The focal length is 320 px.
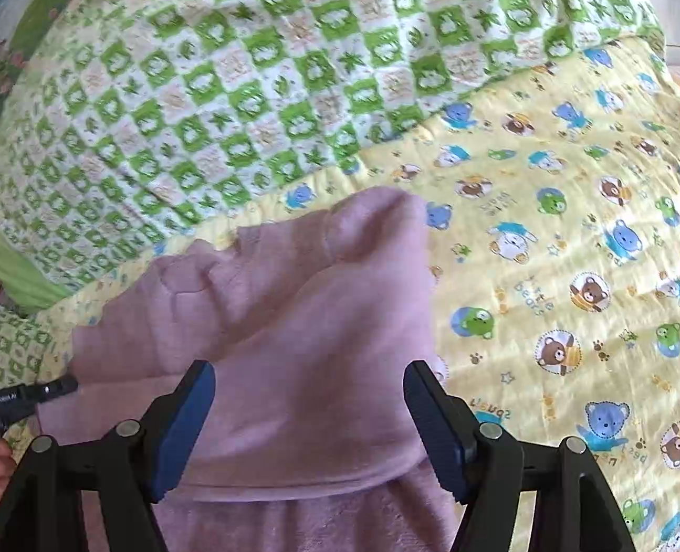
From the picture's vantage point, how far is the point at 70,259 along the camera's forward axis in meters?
0.46

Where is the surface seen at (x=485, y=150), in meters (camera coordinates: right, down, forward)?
(0.147, -0.123, 0.279)

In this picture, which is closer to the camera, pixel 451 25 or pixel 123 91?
pixel 451 25

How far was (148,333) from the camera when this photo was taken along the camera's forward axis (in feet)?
1.10

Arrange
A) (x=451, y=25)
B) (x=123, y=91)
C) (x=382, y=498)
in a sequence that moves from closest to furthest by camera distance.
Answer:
1. (x=382, y=498)
2. (x=451, y=25)
3. (x=123, y=91)

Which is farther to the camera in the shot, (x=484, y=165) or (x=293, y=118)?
(x=293, y=118)

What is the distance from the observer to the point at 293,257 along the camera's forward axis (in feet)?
0.99

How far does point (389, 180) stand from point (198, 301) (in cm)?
24.4

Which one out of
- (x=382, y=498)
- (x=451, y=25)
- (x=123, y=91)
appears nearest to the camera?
(x=382, y=498)

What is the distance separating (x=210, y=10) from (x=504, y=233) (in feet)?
1.17

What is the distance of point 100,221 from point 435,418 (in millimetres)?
540

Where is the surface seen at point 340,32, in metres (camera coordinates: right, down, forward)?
(0.007, -0.251, 0.264)

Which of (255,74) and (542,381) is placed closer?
(542,381)

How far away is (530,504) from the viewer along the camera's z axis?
126 mm

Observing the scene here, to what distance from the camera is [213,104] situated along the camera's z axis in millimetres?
310

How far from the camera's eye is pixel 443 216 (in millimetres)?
258

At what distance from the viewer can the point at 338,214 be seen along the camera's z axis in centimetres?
27.6

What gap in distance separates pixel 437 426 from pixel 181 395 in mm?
77

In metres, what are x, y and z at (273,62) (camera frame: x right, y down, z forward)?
(-0.066, -0.233, 0.290)

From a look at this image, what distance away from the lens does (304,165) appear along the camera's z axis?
377 millimetres

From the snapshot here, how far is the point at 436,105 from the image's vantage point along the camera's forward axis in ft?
0.98

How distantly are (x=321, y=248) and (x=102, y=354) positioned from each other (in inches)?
13.79

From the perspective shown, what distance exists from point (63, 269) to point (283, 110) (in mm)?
535
